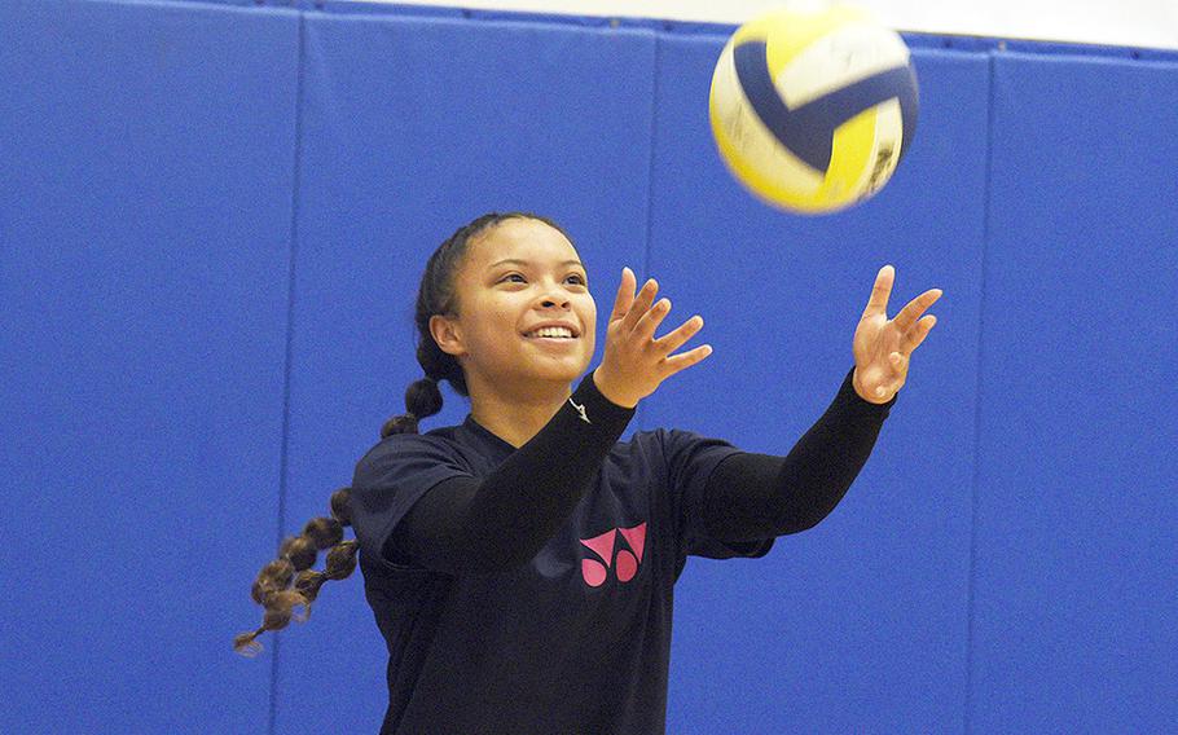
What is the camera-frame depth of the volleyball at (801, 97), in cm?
695.2
